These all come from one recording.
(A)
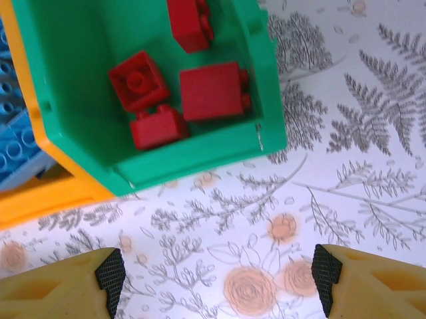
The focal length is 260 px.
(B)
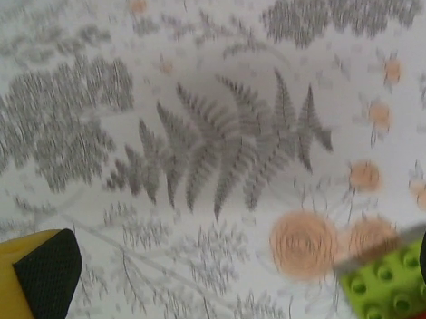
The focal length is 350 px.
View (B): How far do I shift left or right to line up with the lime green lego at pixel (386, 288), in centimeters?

8 right

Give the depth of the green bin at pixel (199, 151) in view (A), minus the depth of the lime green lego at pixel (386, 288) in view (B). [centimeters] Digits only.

-3

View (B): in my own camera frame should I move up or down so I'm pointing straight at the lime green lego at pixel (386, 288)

down

